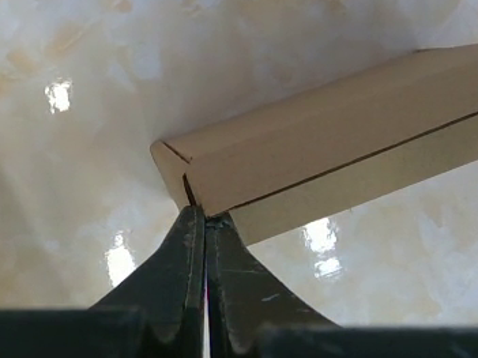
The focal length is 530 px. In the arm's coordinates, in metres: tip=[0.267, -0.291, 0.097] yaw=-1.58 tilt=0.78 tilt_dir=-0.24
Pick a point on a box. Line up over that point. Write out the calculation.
Box: pixel (322, 151)
Spot straight below the gripper: (169, 179)
Gap right in the picture ≈ 0.028 m
Gap up in the picture ≈ 0.019 m
Picture right, in the arm's axes = (cos(yaw), sin(yaw)) = (cos(-1.58), sin(-1.58)) = (-0.009, -1.000)
Picture up, in the arm's axes = (-sin(yaw), cos(yaw)) = (1.000, -0.009)
Move = gap right × picture right + gap up × picture up = 0.028 × (-0.009, -1.000) + 0.019 × (1.000, -0.009) = (0.019, -0.028) m
New position = tip + move = (0.267, -0.291) + (0.019, -0.028) = (0.286, -0.319) m
Length of the move = √(0.019² + (-0.028)²) = 0.034 m
Lined up before the move (within 0.02 m)? 0.034 ≥ 0.02, so no
